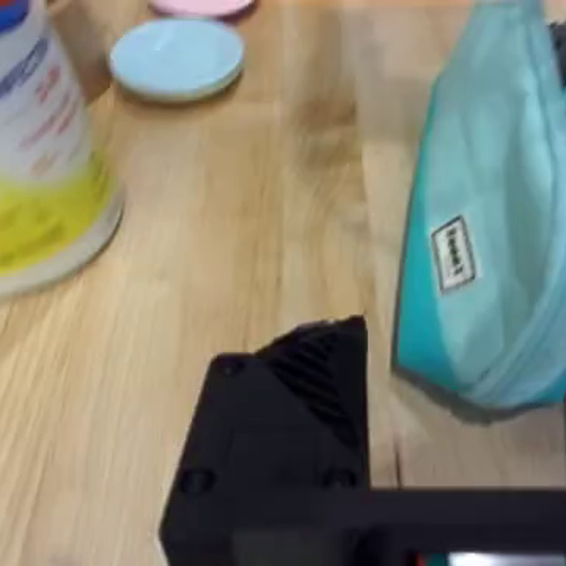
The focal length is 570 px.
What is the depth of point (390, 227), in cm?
30.1
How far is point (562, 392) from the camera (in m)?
0.239
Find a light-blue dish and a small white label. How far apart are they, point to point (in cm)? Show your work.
Light-blue dish: at (176, 55), depth ~ 35.7 cm
Small white label: at (453, 246), depth ~ 23.7 cm
Gap across the image ~ 20.1 cm
Depth gap = 35.7 - 23.7 = 12.0 cm
Distance = sqrt(gap across the image**2 + depth gap**2) = sqrt(20.1**2 + 12.0**2) = 23.4 cm
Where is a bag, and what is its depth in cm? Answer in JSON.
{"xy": [536, 80], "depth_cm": 21.9}
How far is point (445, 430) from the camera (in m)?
0.239
